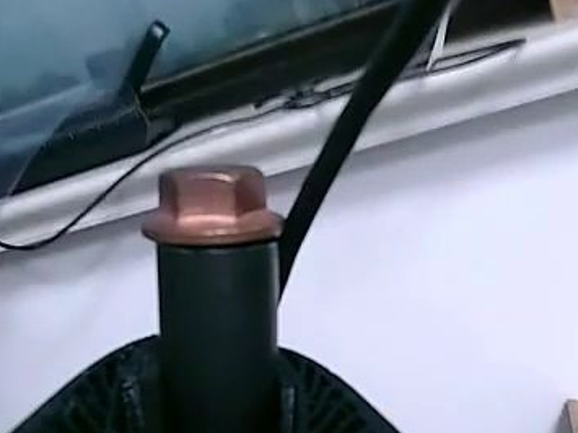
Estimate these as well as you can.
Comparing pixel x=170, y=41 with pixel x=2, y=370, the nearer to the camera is pixel x=170, y=41.
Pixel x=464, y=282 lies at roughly 44.5 cm from the camera.
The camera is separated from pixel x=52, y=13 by 44.6 cm.
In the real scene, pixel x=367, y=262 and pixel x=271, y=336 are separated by 33.7 cm, point to point.
